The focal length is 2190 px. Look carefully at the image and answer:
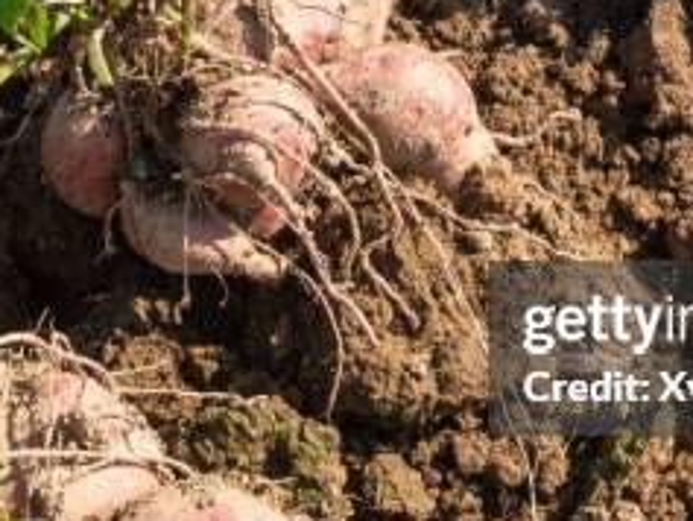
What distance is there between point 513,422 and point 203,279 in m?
0.42

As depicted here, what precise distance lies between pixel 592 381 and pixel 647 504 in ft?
0.54

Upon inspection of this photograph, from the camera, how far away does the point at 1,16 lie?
7.55 ft

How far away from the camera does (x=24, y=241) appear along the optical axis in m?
2.77

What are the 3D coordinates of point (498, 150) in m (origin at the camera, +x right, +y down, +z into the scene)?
(0.19, -0.14, 2.77)

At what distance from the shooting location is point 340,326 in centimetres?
261

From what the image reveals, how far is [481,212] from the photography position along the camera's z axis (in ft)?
8.89

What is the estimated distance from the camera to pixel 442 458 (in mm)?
2634

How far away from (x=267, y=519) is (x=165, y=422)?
0.70 ft

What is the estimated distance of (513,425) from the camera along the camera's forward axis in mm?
2638

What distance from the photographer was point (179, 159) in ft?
8.56

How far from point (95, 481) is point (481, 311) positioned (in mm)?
516

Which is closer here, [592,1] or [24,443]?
[24,443]

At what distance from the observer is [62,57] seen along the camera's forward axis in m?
2.79

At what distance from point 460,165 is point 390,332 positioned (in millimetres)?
230

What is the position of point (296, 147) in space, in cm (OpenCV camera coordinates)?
(-6, -13, 259)

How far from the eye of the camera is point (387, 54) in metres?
2.69

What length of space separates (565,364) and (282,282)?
1.17 feet

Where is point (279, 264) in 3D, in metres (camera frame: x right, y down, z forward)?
(-0.08, 0.01, 2.64)
